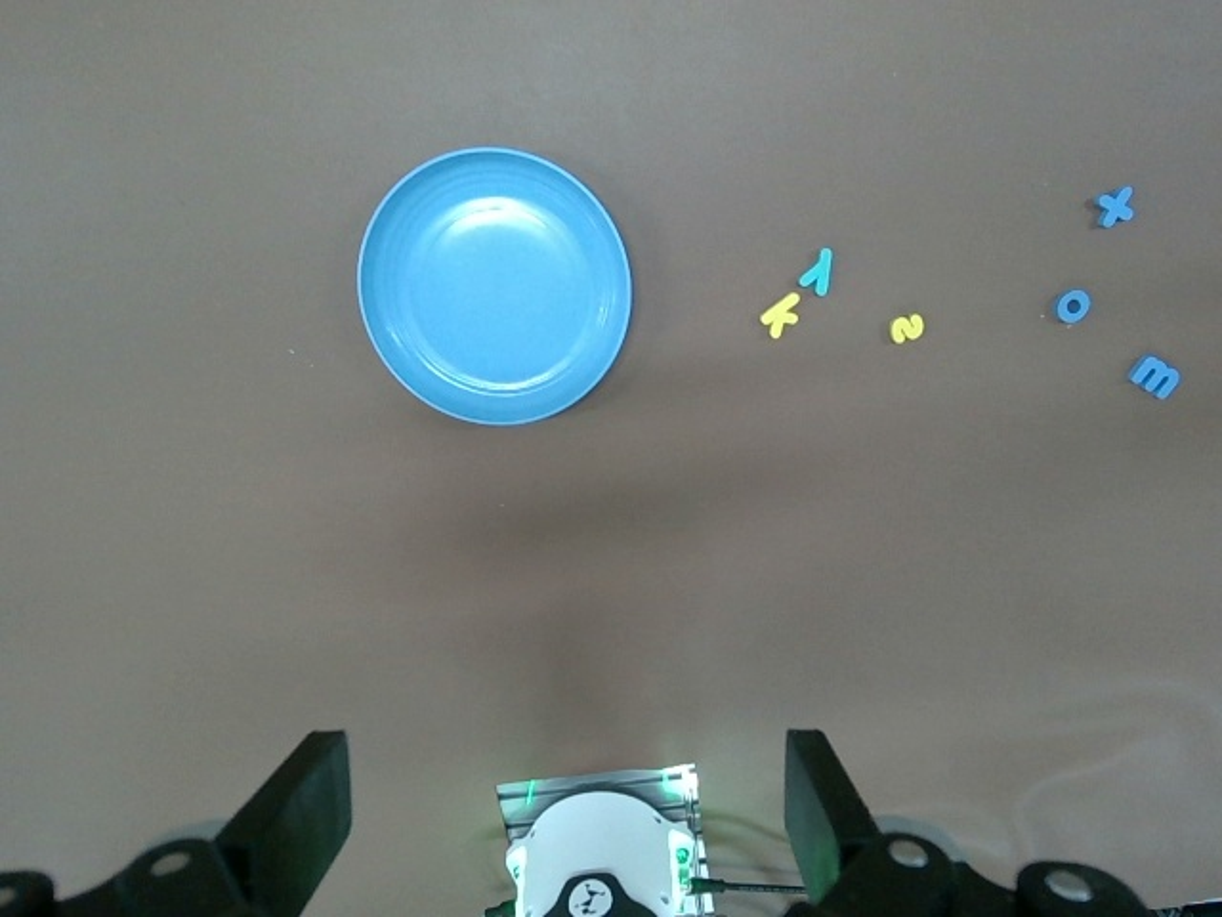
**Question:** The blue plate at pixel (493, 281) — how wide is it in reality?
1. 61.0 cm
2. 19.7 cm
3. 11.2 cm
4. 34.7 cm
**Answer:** 2

